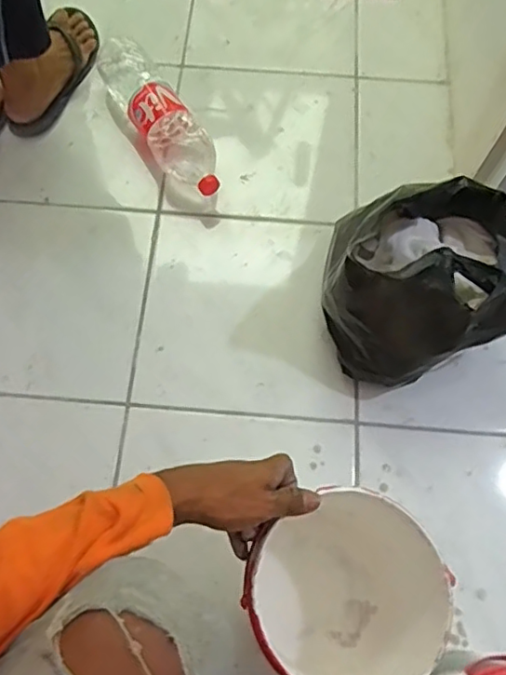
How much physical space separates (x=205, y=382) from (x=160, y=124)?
39.9 centimetres

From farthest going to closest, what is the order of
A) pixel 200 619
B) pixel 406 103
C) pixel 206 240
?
1. pixel 406 103
2. pixel 206 240
3. pixel 200 619

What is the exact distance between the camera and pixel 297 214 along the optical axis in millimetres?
877

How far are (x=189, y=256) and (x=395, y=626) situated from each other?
0.540 metres

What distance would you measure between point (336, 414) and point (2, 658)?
1.620 feet

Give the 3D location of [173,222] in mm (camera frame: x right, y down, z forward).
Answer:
(-121, -176, 870)

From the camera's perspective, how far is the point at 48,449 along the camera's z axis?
0.733m

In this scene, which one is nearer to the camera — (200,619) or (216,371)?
(200,619)

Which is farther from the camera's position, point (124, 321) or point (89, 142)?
point (89, 142)

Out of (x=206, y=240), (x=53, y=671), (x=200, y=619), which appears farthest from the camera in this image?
(x=206, y=240)

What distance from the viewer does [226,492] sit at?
46.9 cm

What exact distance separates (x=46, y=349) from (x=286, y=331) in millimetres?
333

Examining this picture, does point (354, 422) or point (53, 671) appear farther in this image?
point (354, 422)

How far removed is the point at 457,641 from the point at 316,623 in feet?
0.516

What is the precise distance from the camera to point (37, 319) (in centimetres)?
80.5

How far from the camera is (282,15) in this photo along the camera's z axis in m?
1.036

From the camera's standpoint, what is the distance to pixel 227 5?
1.040 meters

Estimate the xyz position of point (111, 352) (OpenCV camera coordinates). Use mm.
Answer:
(-194, 20, 784)

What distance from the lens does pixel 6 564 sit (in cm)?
36.4

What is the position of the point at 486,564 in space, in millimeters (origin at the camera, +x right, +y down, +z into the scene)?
(275, 267, 699)

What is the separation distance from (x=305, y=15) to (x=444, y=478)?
32.57 inches

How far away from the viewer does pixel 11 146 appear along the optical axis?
0.915 meters

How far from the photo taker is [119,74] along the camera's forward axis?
0.929m
